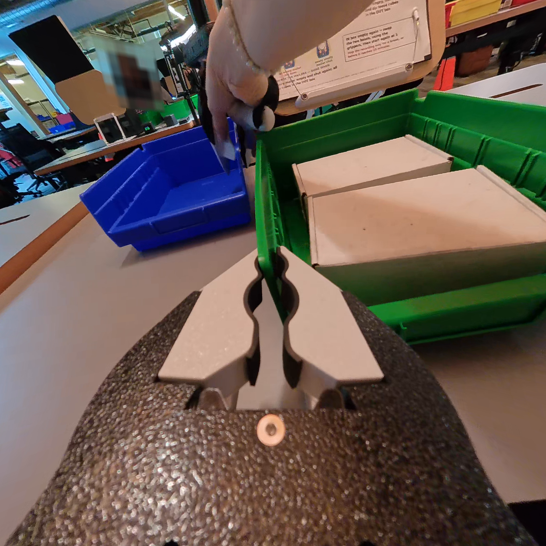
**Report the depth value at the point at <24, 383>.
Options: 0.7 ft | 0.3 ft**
0.7 ft

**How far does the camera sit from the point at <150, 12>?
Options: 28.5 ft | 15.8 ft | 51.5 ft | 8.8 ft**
15.8 ft

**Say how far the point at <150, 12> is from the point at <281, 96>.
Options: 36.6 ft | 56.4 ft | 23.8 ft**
23.8 ft

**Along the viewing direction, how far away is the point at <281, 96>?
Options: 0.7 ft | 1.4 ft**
1.4 ft

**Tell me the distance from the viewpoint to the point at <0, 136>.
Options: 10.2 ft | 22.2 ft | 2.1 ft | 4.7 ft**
10.2 ft

